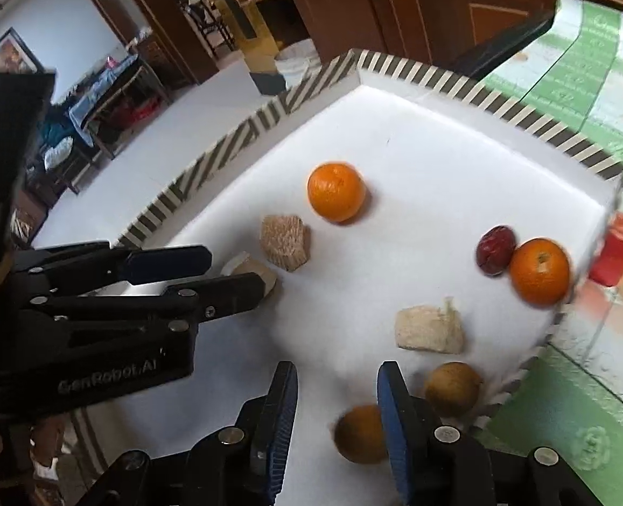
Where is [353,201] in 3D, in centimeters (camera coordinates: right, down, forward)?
(2.3, -2.8, 17.9)

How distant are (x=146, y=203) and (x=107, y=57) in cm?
282.5

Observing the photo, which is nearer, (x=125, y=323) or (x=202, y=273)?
(x=125, y=323)

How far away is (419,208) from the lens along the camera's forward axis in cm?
18.4

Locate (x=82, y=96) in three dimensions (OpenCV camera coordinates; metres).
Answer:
(-2.399, -1.709, 2.583)

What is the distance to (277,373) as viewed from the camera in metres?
0.108

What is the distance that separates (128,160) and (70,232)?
85.2 cm

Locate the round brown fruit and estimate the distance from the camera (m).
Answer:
(361, 434), 0.116 m

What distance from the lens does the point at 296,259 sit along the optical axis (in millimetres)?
182

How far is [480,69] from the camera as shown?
25.3 centimetres

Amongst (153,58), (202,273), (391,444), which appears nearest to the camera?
(391,444)

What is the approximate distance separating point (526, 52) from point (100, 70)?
4.492 metres

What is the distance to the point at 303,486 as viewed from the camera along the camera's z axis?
124mm

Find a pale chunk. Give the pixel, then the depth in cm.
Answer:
(429, 329), 12.5 cm

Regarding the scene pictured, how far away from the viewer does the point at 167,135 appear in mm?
2550

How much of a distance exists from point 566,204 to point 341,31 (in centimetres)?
139.5

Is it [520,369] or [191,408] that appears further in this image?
[191,408]

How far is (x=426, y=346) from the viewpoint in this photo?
0.123 metres

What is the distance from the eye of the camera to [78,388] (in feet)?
0.233
